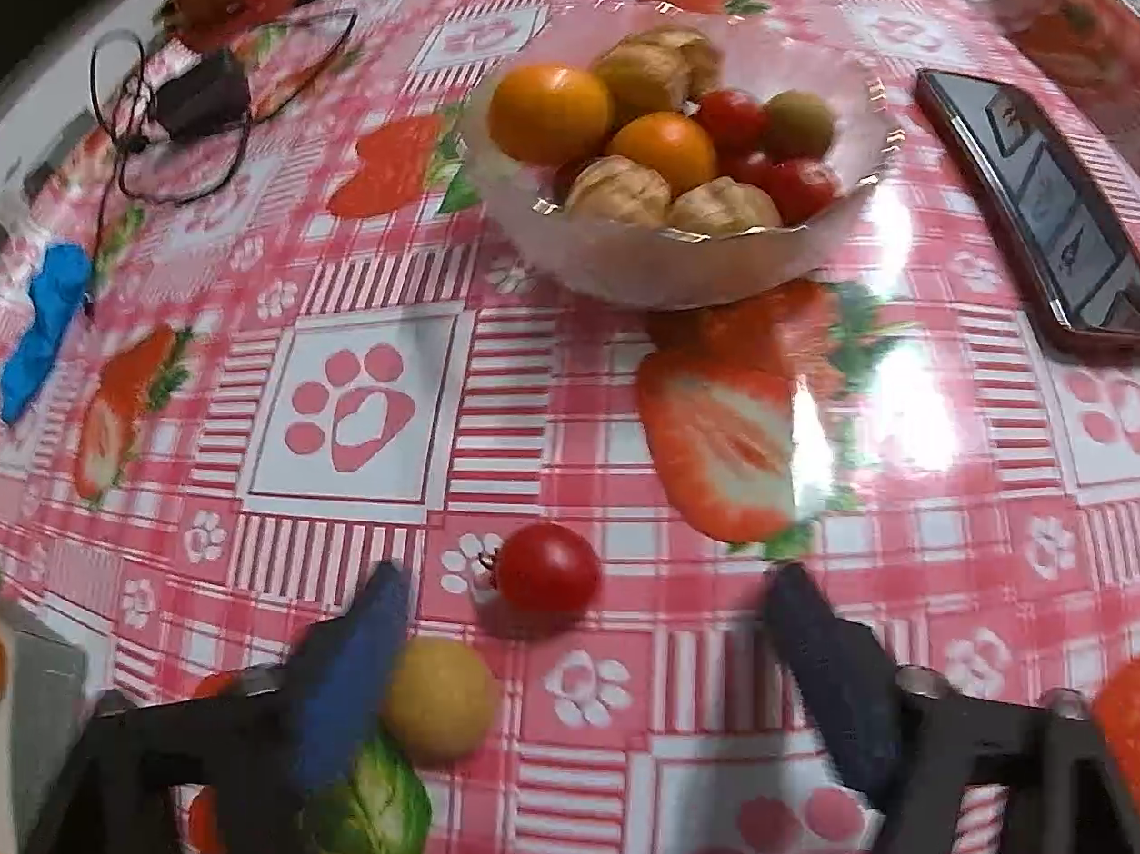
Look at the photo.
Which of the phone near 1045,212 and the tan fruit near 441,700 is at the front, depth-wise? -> the tan fruit
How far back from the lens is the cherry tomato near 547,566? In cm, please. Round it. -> approx. 11cm
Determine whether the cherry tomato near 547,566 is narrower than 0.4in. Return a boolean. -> false
